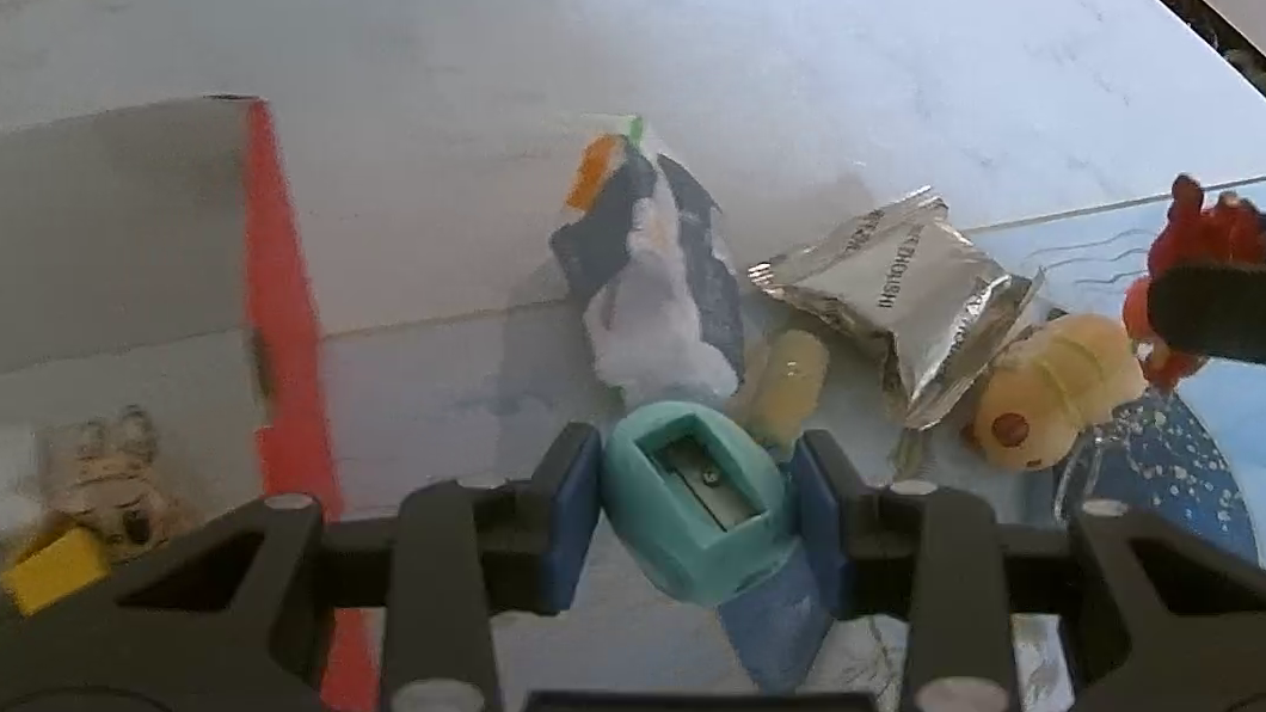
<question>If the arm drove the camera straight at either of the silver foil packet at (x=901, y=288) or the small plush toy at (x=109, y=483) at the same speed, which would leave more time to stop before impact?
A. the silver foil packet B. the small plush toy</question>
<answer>A.</answer>
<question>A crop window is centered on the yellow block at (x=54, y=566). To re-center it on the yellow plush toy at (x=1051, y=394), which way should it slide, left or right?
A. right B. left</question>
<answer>A.</answer>
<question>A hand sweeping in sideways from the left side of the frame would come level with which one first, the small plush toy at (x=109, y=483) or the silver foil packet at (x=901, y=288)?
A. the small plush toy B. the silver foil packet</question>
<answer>A.</answer>
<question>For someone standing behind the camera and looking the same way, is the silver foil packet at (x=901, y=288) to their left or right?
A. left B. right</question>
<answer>B.</answer>
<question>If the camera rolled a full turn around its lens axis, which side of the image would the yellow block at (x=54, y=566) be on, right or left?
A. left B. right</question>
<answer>A.</answer>
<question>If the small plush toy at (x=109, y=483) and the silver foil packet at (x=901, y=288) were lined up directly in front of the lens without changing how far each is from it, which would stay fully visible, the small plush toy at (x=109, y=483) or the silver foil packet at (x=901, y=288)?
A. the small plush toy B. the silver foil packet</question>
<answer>A.</answer>
